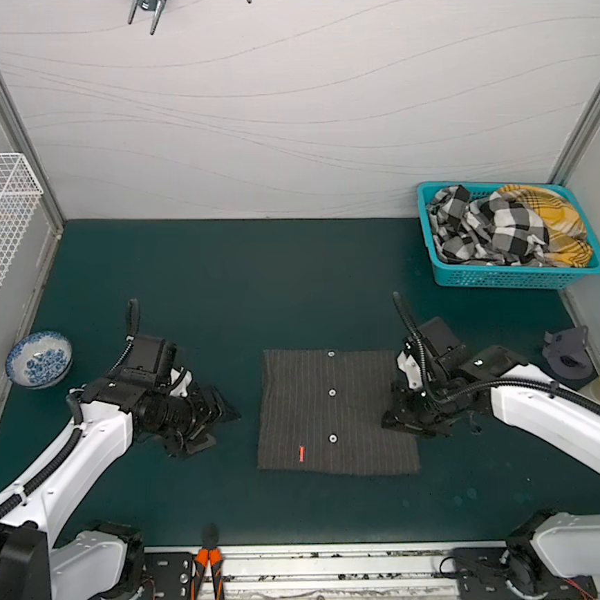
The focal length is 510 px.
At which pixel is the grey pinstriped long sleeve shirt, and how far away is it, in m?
(312, 422), 0.881 m
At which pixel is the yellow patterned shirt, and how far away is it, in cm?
(565, 230), 108.3 cm
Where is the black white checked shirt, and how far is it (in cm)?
(497, 228), 105.1 cm
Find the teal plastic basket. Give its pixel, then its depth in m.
(446, 275), 1.072 m
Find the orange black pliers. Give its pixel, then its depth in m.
(210, 554), 0.766 m
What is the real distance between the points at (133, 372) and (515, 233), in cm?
79.3
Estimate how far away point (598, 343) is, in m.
1.074
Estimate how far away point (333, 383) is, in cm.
91.0
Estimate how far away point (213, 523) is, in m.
0.806
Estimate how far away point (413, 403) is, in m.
0.746
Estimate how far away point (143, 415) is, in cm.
61.8
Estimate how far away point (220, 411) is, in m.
0.749
